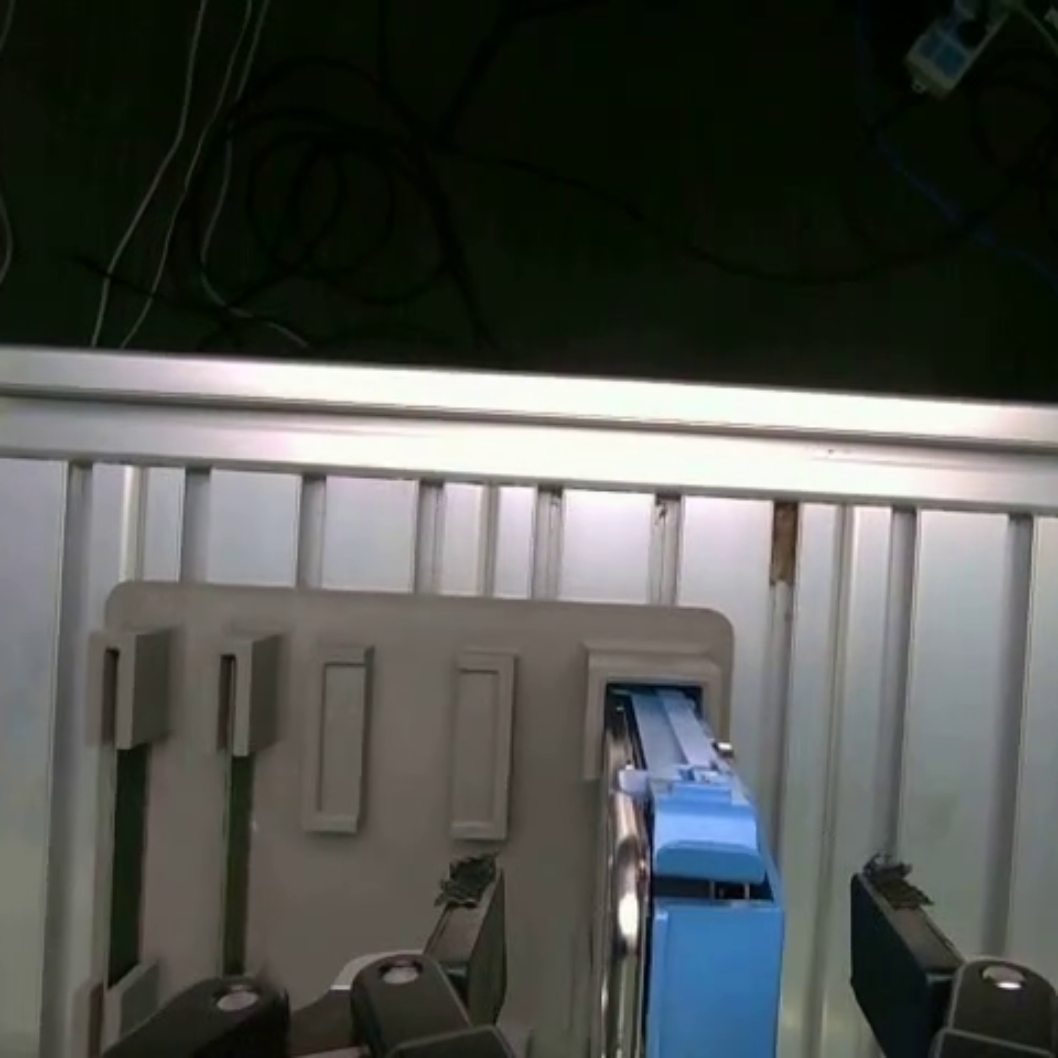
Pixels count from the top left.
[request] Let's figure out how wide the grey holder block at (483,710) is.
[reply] 0.019 metres
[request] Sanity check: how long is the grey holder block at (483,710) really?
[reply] 0.059 metres
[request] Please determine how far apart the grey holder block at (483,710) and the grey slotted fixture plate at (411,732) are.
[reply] 0.027 metres
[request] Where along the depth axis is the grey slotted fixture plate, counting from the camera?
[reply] 0.282 metres
